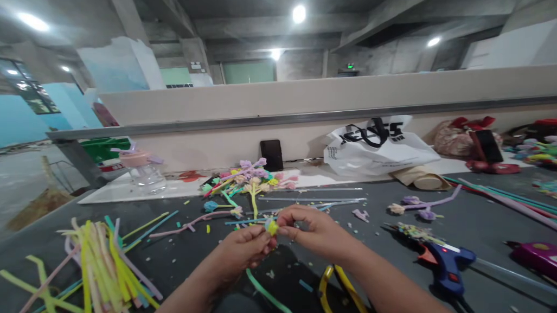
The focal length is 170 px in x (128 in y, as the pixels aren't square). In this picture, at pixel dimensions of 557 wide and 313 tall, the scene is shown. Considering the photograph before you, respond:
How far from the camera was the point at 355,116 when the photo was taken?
2.055 feet

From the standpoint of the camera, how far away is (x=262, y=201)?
0.485m

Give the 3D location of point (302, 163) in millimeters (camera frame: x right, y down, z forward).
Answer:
(106, 42, 748)

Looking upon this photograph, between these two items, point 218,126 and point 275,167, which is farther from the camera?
point 275,167

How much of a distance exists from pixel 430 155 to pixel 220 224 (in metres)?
0.696

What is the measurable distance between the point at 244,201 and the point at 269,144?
300mm

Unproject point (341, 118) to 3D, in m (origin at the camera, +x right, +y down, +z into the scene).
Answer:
(0.224, -0.178, 0.621)

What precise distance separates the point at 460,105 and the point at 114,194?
1353 mm

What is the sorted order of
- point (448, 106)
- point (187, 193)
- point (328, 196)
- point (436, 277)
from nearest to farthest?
point (436, 277) < point (328, 196) < point (187, 193) < point (448, 106)

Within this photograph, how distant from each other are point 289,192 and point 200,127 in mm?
407

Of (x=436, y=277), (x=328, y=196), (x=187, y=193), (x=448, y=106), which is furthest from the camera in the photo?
(x=448, y=106)

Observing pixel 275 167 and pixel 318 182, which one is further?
pixel 275 167

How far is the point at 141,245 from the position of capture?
1.131 ft

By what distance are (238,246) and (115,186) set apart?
691mm

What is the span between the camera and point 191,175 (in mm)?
681

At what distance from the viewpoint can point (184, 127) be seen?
53.8cm

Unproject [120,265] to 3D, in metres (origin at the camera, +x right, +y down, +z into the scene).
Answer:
(-0.291, 0.268, 0.287)

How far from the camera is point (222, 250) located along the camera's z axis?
22.0 centimetres

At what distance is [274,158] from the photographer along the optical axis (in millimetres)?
684

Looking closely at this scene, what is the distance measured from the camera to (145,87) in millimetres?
1731

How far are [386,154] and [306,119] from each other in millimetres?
293

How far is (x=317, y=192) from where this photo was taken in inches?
20.52
